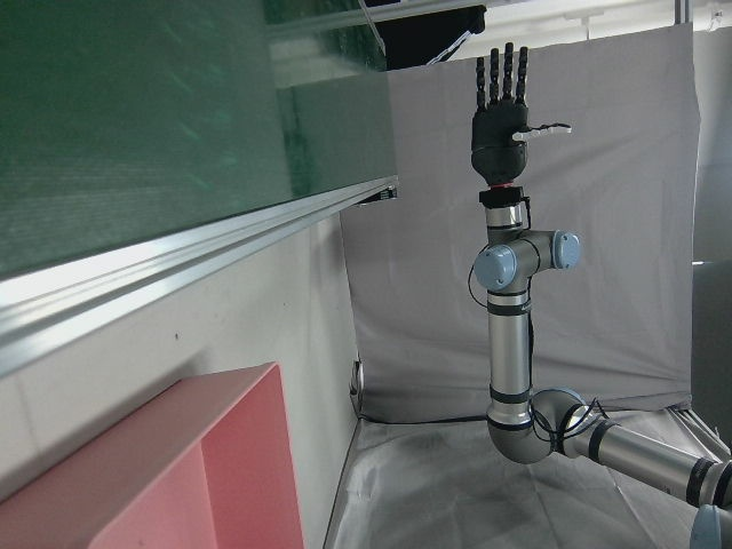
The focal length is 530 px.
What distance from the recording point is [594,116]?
52.74 inches

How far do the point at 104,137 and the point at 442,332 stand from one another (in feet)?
4.655

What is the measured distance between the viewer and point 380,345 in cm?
155.8

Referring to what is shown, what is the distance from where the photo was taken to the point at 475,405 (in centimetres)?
150.0

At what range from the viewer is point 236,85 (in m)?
0.251

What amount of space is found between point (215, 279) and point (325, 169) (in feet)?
0.950

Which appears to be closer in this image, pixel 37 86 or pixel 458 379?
pixel 37 86

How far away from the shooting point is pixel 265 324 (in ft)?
2.706

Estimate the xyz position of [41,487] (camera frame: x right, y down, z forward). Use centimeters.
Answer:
(-21.1, 13.8, 34.0)

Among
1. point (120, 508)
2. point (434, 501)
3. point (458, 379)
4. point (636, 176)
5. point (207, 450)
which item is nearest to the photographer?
point (120, 508)

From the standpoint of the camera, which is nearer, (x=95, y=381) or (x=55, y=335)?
(x=55, y=335)

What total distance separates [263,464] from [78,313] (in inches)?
19.30

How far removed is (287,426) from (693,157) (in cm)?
127.3

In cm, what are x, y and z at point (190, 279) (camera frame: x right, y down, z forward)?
(-6.2, 0.2, 18.6)

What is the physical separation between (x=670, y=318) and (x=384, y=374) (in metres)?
0.801

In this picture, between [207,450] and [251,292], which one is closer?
[207,450]

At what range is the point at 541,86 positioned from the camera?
1.344 metres

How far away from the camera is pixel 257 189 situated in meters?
0.267

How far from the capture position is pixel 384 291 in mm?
1520

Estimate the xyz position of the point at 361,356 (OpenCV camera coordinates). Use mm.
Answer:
(-17, 245, 1573)

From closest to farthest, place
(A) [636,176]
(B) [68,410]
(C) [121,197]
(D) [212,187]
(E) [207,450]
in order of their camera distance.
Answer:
(C) [121,197], (D) [212,187], (B) [68,410], (E) [207,450], (A) [636,176]

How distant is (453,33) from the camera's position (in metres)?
1.619

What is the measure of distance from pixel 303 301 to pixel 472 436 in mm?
664
